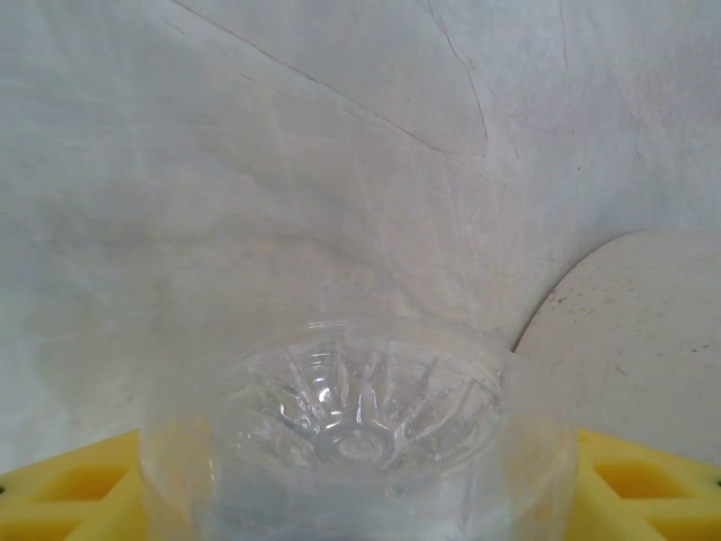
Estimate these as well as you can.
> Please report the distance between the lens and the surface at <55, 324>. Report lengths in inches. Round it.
Roughly 4 inches.
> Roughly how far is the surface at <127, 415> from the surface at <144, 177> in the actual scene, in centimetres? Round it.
Roughly 6 centimetres.
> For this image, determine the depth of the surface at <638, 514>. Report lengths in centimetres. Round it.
Roughly 6 centimetres.
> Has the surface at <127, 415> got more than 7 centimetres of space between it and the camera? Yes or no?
Yes.
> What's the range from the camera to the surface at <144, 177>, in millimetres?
Roughly 108 millimetres.
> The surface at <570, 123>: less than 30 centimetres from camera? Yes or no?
Yes.
